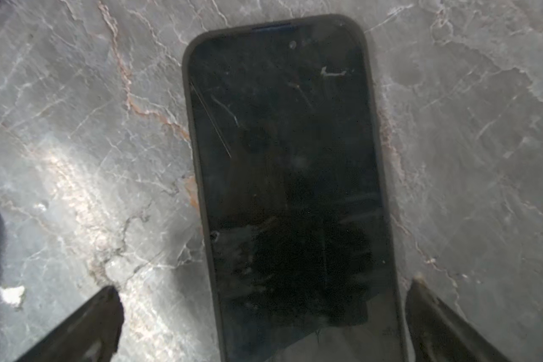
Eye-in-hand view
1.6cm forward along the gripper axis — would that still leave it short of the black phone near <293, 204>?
yes
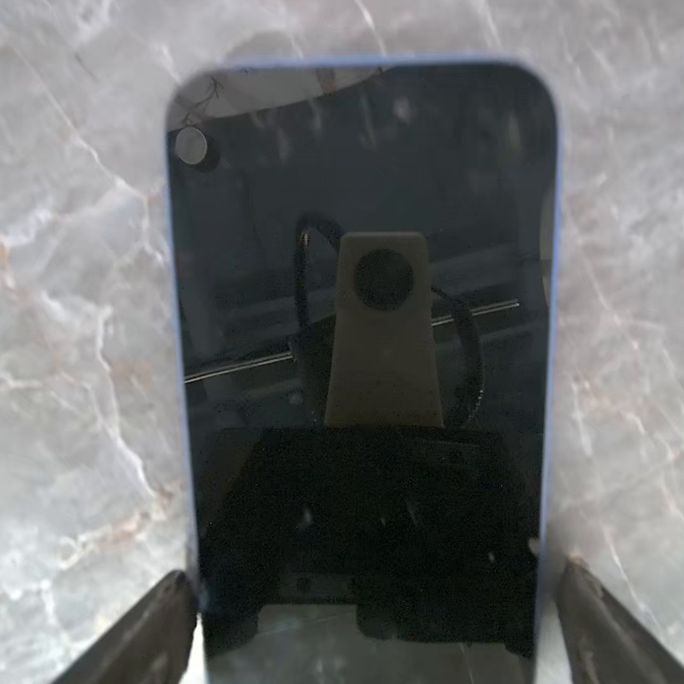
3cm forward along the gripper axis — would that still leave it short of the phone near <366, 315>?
no
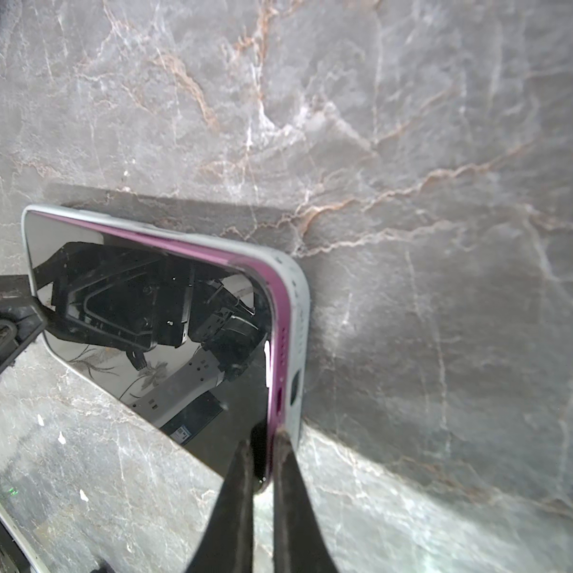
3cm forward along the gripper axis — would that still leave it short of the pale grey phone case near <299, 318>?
no
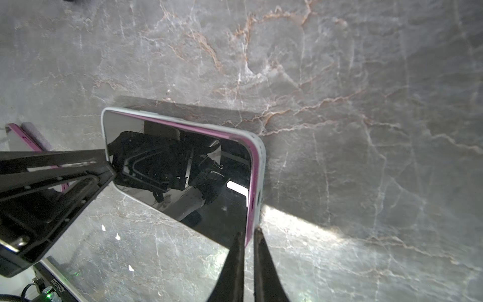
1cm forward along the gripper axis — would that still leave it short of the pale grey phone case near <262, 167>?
yes
